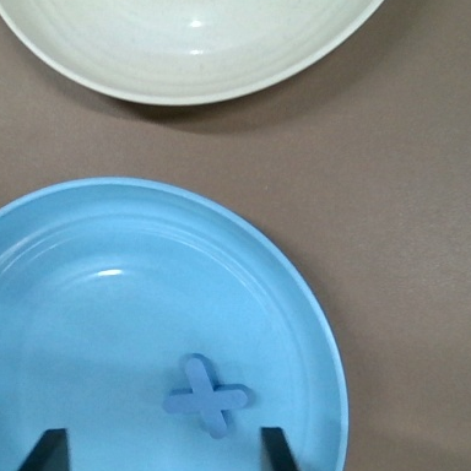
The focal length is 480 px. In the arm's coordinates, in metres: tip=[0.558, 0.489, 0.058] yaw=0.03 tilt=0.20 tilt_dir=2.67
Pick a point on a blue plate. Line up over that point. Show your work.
Blue plate: at (103, 304)
Spot straight below the gripper: (193, 398)
Error right in the picture: about -0.047 m
Error up in the picture: about 0.042 m
Picture right, in the arm's axes = (cos(yaw), sin(yaw)) = (cos(0.03), sin(0.03)) = (1.000, 0.030)
Picture up, in the arm's axes = (-sin(yaw), cos(yaw)) = (-0.030, 1.000)
Move = error right * picture right + error up * picture up = -0.047 * (1.000, 0.030) + 0.042 * (-0.030, 1.000) = (-0.048, 0.041) m
Target = tip + move = (0.558, 0.489) + (-0.048, 0.041) = (0.510, 0.530) m
Distance to move = sqrt((-0.048)^2 + 0.041^2) = 0.063 m
Lined up before the move (within 0.02 m)? 0.063 >= 0.02, so no
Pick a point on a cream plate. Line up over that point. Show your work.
Cream plate: at (163, 41)
Spot straight below the gripper: (193, 398)
Error right in the picture: about -0.015 m
Error up in the picture: about 0.173 m
Picture right, in the arm's axes = (cos(yaw), sin(yaw)) = (cos(0.03), sin(0.03)) = (1.000, 0.030)
Picture up, in the arm's axes = (-sin(yaw), cos(yaw)) = (-0.030, 1.000)
Move = error right * picture right + error up * picture up = -0.015 * (1.000, 0.030) + 0.173 * (-0.030, 1.000) = (-0.020, 0.173) m
Target = tip + move = (0.558, 0.489) + (-0.020, 0.173) = (0.538, 0.662) m
Distance to move = sqrt((-0.020)^2 + 0.173^2) = 0.174 m
Lined up before the move (within 0.02 m)? 0.174 >= 0.02, so no
